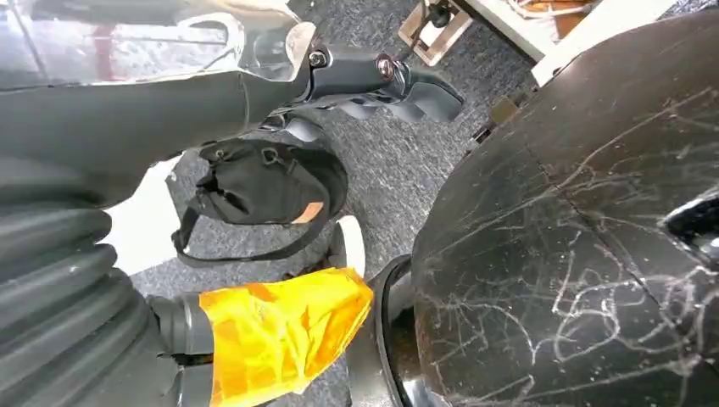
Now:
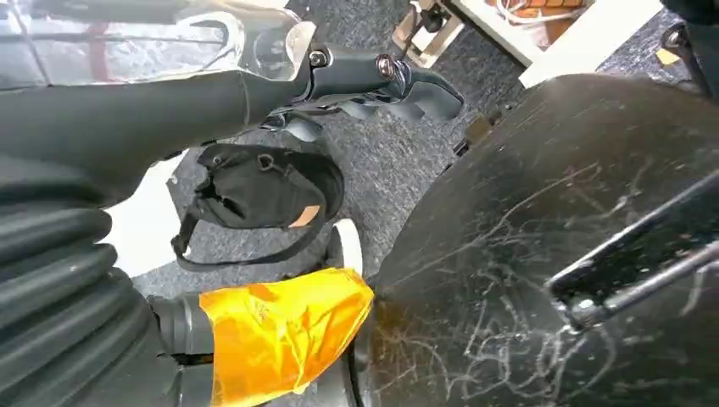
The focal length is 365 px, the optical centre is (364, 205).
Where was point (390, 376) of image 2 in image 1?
[450, 346]
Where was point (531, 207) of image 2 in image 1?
[621, 146]
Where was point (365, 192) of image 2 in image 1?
[369, 189]
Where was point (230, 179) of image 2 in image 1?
[233, 173]
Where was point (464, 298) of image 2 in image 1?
[542, 252]
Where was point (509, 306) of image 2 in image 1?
[609, 253]
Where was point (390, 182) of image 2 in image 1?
[395, 179]
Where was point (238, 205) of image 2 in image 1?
[241, 200]
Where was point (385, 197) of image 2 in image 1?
[389, 194]
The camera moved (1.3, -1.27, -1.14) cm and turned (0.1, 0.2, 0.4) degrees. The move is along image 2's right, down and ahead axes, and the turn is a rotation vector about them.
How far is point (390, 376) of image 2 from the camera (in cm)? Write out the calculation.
Match in image 1: (450, 346)
Lens distortion: small
With the camera's turn undone = (450, 346) rotated by (-0.1, -0.2, -0.4) degrees = (450, 346)
Parallax in x = 450 - 390 = 60 px
Pixels from centre = 450 - 364 = 86 px
Depth = (focal length * move right - pixels from centre * move ahead) / parallax = (365 * 1.3 - 86 * (-1.14)) / 60 = (474.5 - (-98.04)) / 60 = 572.54 / 60 = 9.5 cm
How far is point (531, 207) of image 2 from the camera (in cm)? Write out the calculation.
Match in image 1: (621, 146)
Lens distortion: small
With the camera's turn undone = (621, 146) rotated by (-0.1, -0.2, -0.4) degrees = (619, 145)
Parallax in x = 619 - 531 = 88 px
Pixels from centre = 619 - 364 = 255 px
Depth = (focal length * move right - pixels from centre * move ahead) / parallax = (365 * 1.3 - 255 * (-1.14)) / 88 = (474.5 - (-290.7)) / 88 = 765.2 / 88 = 8.7 cm
